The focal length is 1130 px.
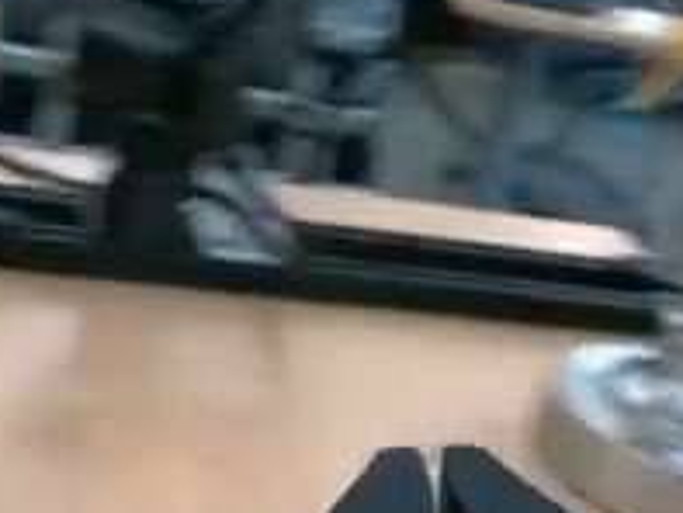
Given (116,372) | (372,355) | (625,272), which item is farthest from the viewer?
(625,272)

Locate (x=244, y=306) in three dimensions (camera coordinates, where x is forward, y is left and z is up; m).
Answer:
(0.614, 0.054, -0.028)

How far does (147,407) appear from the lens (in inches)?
19.85

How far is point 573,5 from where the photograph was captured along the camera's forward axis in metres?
2.276

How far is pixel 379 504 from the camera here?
3.50 inches

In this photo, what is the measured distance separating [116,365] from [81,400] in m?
0.035

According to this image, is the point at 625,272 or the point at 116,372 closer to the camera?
the point at 116,372

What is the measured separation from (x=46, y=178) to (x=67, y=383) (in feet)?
0.657

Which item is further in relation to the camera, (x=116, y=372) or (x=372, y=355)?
(x=372, y=355)

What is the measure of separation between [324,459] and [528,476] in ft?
0.327

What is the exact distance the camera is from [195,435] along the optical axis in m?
0.493

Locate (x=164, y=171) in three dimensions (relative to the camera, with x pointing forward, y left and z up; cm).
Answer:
(60.4, 9.5, 4.5)

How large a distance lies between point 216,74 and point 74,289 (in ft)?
0.441

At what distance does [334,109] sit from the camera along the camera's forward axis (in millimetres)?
2200

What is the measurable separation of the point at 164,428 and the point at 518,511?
42.0 centimetres

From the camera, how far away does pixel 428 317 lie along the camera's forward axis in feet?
2.145

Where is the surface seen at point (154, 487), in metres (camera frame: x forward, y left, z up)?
(0.452, 0.076, -0.094)

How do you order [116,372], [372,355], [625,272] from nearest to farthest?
[116,372]
[372,355]
[625,272]

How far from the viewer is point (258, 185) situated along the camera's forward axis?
644 millimetres

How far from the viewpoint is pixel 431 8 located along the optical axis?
2.278 meters

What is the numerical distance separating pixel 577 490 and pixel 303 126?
170.3 centimetres

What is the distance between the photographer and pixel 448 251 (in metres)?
0.711
